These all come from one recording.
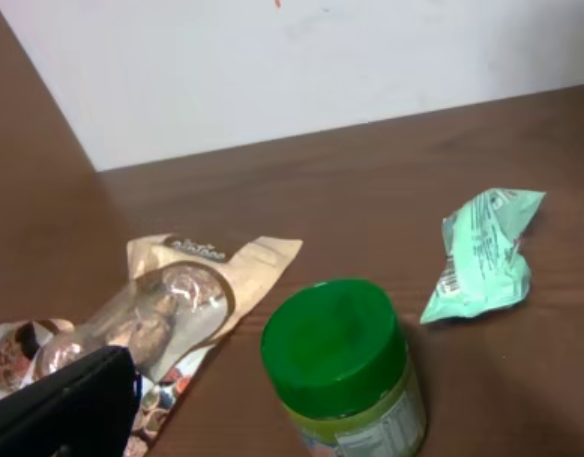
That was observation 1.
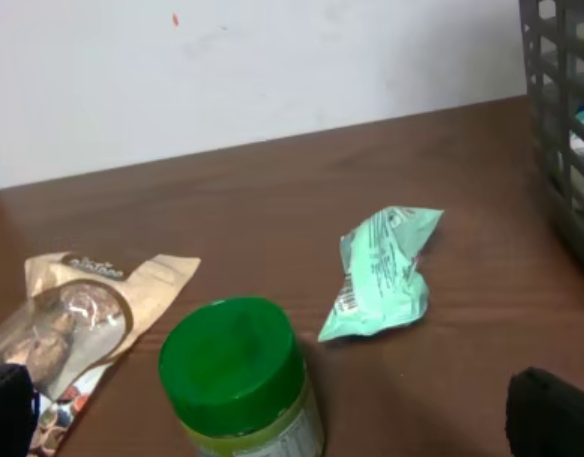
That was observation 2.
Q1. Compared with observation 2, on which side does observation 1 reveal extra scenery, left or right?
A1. left

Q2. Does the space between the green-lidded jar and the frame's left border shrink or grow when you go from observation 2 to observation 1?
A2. grow

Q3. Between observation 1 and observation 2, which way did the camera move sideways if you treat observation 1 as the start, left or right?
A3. right

